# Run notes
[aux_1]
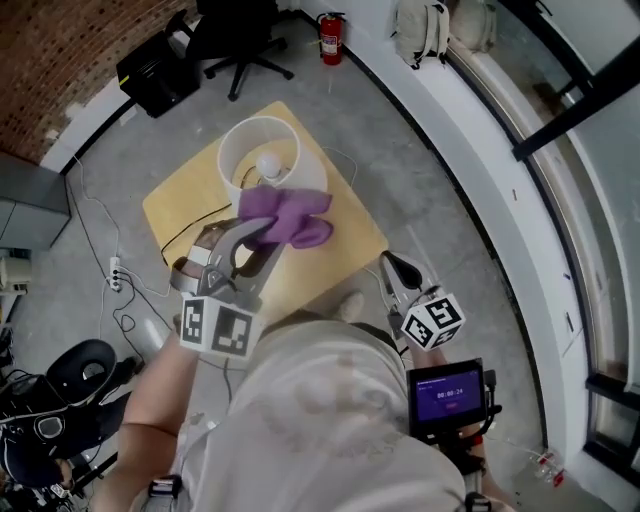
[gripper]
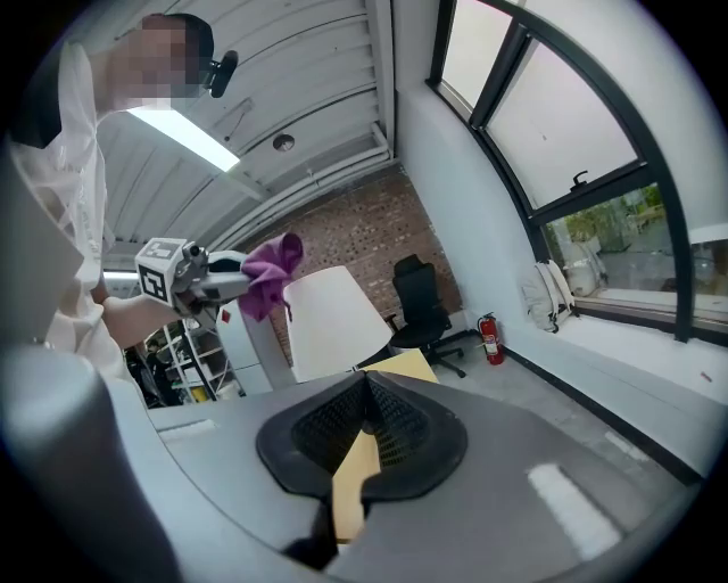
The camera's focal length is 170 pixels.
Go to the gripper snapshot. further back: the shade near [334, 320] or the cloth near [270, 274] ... the shade
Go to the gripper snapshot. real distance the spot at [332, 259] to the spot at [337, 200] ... 0.82 meters
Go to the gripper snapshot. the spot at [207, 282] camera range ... 0.19 meters
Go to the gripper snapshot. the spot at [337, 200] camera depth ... 2.22 meters
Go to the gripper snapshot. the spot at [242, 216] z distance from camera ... 2.31 meters
